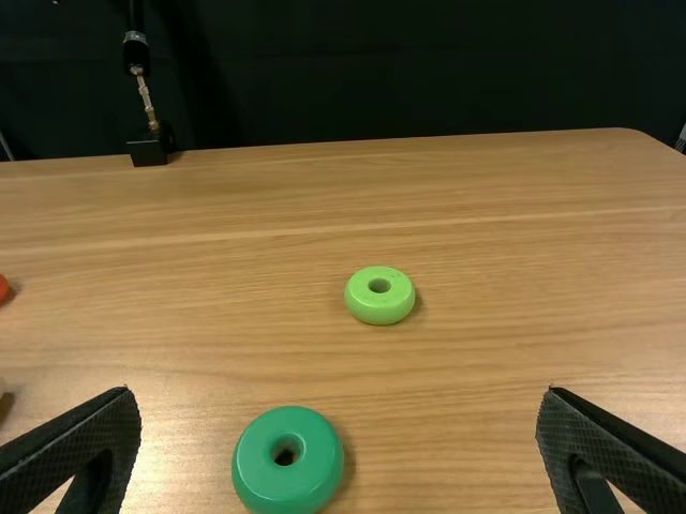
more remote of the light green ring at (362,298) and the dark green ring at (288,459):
The light green ring
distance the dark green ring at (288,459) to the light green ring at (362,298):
123 mm
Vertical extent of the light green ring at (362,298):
21 mm
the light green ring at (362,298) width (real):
52 mm
